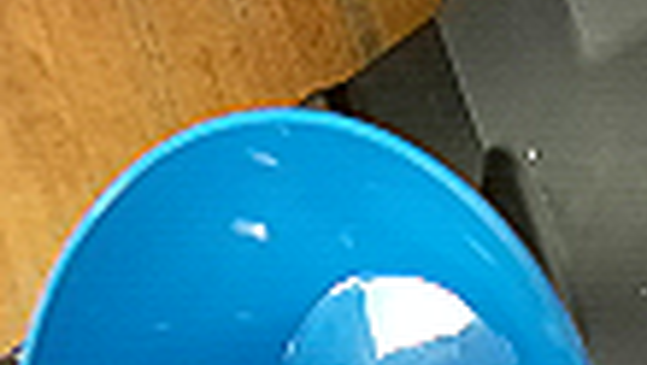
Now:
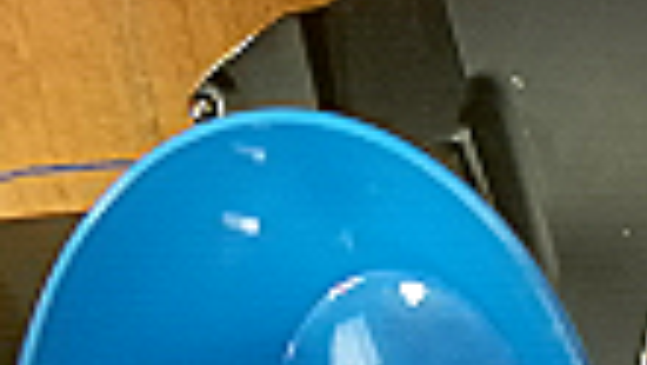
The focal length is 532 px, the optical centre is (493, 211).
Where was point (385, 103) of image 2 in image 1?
hidden
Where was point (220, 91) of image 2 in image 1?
hidden
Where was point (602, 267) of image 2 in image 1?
[623, 324]
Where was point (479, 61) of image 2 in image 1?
[494, 136]
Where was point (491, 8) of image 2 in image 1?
[501, 87]
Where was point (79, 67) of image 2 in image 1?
[120, 133]
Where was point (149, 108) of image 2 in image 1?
hidden
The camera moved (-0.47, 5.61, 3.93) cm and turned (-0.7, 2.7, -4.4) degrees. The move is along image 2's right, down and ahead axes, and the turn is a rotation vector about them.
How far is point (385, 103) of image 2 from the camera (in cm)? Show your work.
Match in image 1: hidden, so can't triangulate
Depth by eye ≈ 58.5 cm
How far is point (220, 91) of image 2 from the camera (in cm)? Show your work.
Match in image 1: hidden, so can't triangulate
Depth by eye ≈ 67.5 cm
